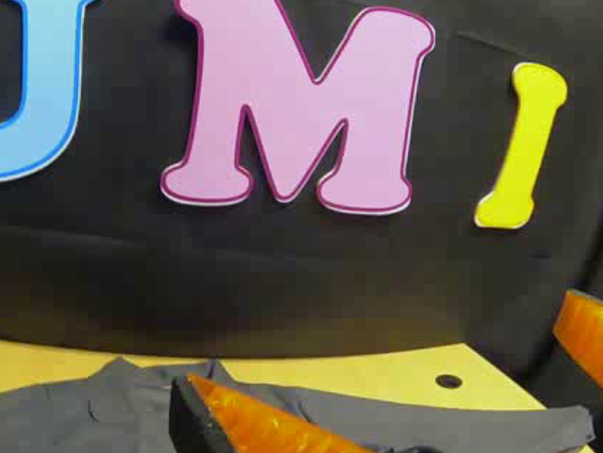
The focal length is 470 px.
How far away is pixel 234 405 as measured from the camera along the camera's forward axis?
14.6 centimetres

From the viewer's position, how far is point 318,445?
12.2 centimetres

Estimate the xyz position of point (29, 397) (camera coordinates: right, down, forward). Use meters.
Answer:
(-0.329, 0.274, 0.505)

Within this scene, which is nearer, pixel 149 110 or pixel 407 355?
pixel 149 110

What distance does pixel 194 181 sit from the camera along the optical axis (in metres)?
0.561

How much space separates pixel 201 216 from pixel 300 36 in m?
0.286

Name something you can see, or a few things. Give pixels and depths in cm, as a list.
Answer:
- yellow tabletop (36, 363): 58.2 cm

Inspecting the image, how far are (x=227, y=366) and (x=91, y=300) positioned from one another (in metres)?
0.249

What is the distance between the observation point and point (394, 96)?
0.602m

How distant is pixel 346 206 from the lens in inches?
25.24

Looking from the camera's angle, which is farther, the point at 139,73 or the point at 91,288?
the point at 91,288

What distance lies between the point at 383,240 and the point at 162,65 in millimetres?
418

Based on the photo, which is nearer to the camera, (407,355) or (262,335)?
(262,335)

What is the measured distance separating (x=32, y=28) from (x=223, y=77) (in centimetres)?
23.8

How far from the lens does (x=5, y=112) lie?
0.442 m

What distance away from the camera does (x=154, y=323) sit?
65.4cm

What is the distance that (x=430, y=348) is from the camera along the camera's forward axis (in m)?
0.860

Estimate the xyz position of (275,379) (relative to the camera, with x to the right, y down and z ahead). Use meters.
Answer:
(-0.020, 0.266, 0.699)
